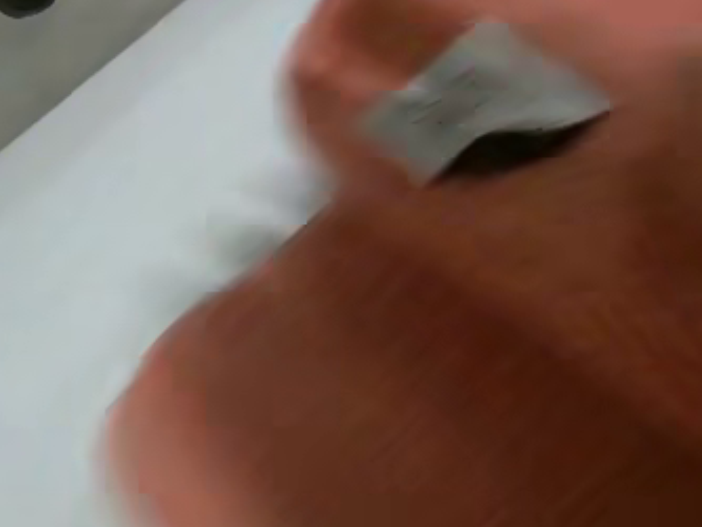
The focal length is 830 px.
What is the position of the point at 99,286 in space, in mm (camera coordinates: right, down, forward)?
(-84, 7, 276)

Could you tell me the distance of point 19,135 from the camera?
1.875 ft

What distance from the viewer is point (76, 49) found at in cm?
58.4

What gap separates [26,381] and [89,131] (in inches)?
9.30

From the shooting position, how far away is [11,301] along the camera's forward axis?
311mm

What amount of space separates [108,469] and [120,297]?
0.268 feet

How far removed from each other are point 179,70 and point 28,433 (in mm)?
268

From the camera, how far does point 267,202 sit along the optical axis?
0.842 ft

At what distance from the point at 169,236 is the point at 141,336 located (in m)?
0.05

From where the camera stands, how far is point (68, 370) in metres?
0.24

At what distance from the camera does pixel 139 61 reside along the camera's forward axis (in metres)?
0.53

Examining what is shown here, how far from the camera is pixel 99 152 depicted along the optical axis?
15.96 inches

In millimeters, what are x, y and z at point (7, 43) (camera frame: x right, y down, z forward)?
(-238, -153, 556)

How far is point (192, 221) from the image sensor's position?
0.28 m

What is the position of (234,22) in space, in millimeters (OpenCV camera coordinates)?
(-67, -139, 463)

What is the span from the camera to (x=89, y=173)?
388mm

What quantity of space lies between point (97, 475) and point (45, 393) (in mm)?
53

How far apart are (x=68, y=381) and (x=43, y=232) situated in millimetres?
136
